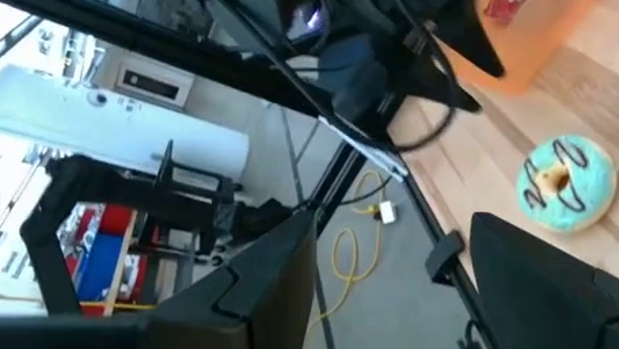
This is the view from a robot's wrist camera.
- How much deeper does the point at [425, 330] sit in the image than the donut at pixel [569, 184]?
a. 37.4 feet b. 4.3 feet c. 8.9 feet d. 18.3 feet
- b.
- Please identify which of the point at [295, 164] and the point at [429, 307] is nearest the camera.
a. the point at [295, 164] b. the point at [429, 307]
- b.
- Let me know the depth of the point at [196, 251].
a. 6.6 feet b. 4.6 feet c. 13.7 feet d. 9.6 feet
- c.
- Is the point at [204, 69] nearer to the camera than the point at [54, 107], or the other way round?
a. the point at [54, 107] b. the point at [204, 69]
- b.
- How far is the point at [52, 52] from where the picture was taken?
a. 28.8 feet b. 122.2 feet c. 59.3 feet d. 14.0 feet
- d.
